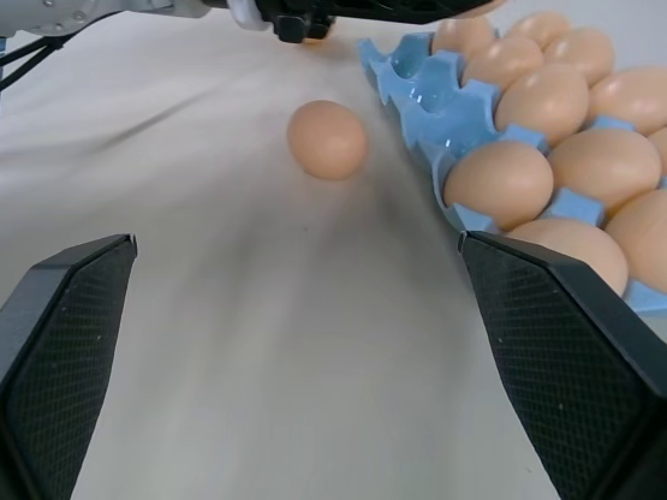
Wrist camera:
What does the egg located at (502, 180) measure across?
Around 3.9 cm.
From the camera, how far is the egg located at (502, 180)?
Around 19.5 cm.
